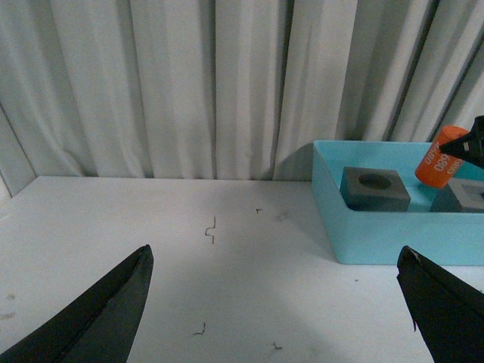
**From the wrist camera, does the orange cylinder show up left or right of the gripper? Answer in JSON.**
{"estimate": "right"}

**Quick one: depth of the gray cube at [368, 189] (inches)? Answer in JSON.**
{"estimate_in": 18.5}

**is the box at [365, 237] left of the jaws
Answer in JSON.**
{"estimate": false}

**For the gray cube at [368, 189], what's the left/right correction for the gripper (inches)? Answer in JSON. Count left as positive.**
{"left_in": -7.5}

